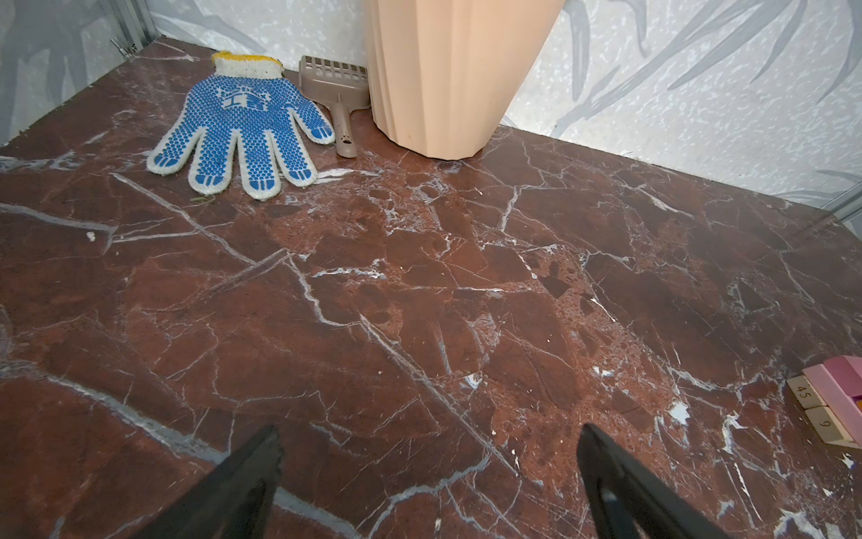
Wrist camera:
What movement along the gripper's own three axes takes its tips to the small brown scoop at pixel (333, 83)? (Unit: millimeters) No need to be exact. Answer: Roughly 108 mm left, 110 mm up and 349 mm forward.
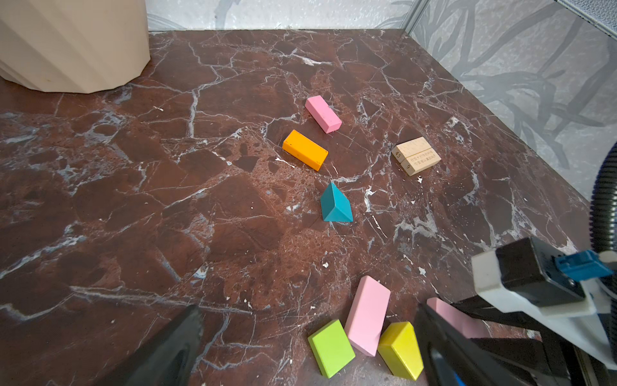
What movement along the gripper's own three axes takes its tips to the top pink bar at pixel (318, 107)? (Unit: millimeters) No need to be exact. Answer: Roughly 21 mm right, 46 mm up and 298 mm forward.
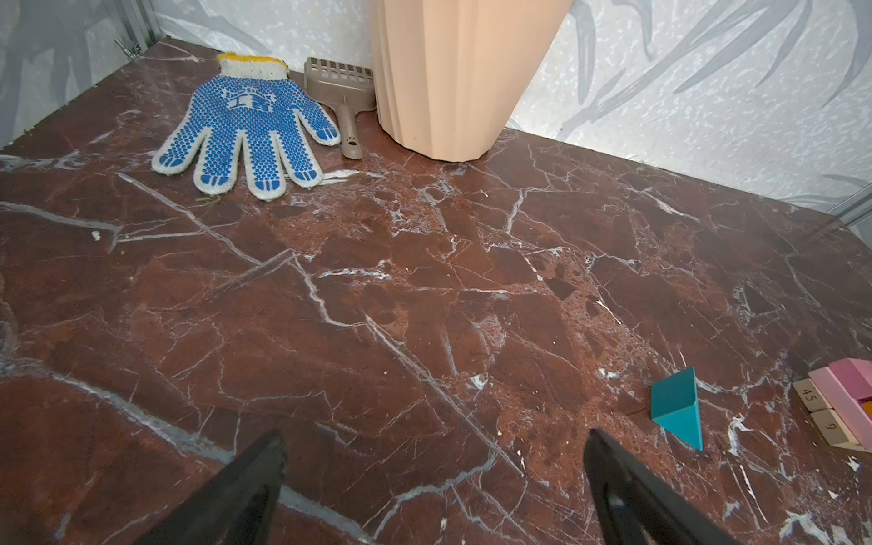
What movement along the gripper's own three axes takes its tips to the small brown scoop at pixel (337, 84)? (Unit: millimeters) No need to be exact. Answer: Roughly 108 mm left, 110 mm up and 352 mm forward.
